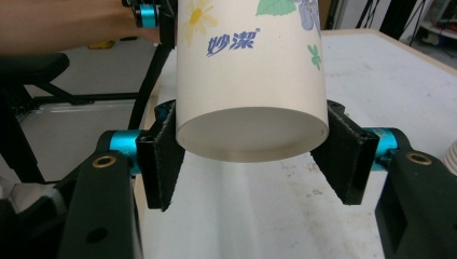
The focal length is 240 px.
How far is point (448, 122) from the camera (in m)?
0.305
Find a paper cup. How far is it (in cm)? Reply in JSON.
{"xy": [251, 98], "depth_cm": 6.3}
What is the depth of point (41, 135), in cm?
118.7
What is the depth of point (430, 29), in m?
2.292
